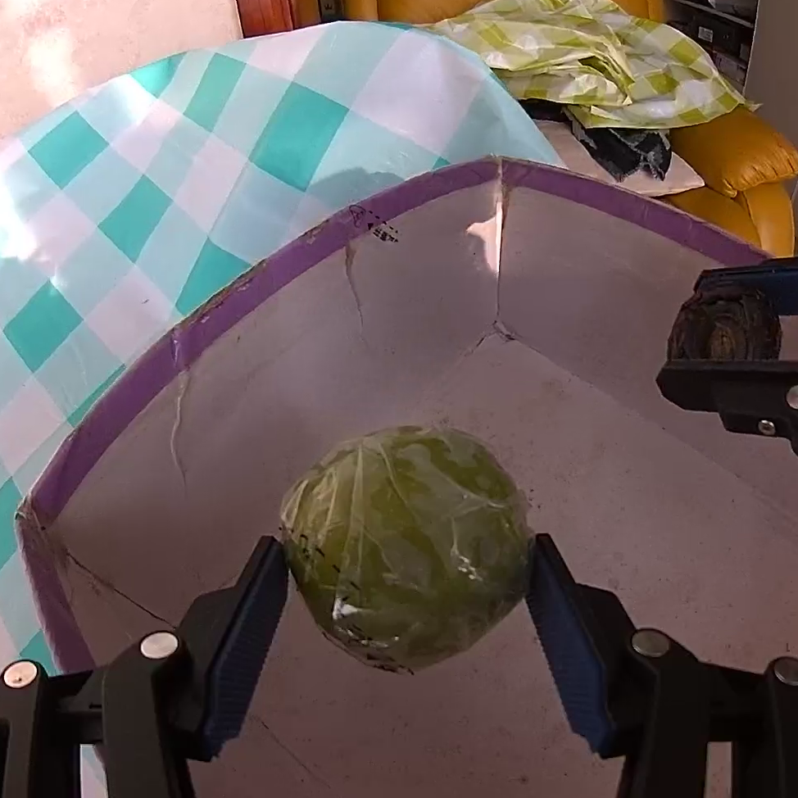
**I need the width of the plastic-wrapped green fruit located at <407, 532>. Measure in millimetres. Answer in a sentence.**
My estimate is 52 millimeters.

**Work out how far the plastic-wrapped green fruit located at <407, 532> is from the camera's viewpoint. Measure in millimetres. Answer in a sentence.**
The depth is 95 millimeters.

